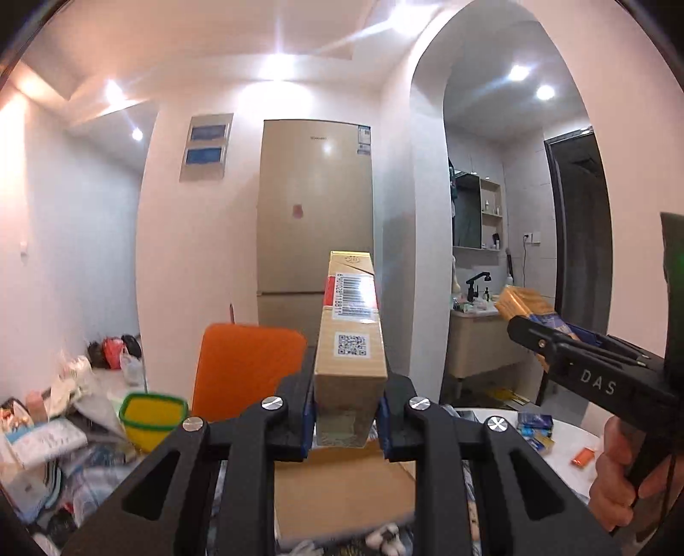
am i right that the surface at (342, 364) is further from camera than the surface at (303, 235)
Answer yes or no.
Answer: No
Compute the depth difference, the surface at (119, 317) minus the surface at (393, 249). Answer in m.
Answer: 0.74 m
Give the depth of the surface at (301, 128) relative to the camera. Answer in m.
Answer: 1.04 m
